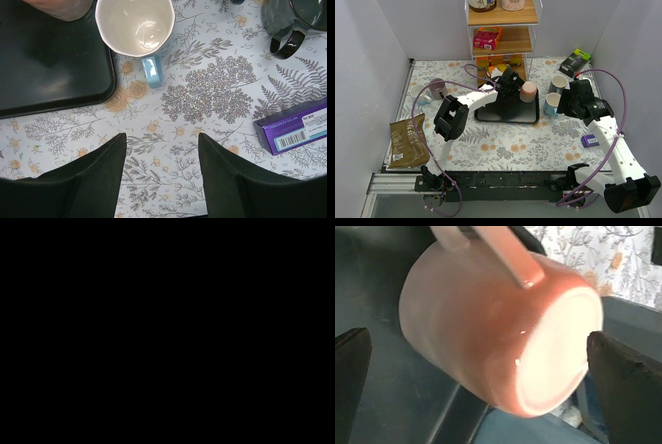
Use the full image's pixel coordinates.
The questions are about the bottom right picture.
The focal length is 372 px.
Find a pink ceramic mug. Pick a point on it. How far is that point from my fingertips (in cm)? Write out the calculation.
Where the fingertips would meet: pixel (477, 339), depth ≈ 14.9 cm
Pink ceramic mug: pixel (497, 339), depth ≈ 16.5 cm
Forward = object depth − fingertip depth = 16.5 − 14.9 = 1.6 cm
Right of the fingertips ≈ 0.9 cm
Down from the fingertips ≈ 0.2 cm
Straight-line distance = √(forward² + right² + down²) = √(1.6² + 0.9² + 0.2²) = 1.8 cm
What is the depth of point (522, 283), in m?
0.168
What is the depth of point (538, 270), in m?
0.172
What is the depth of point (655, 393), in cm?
9.3
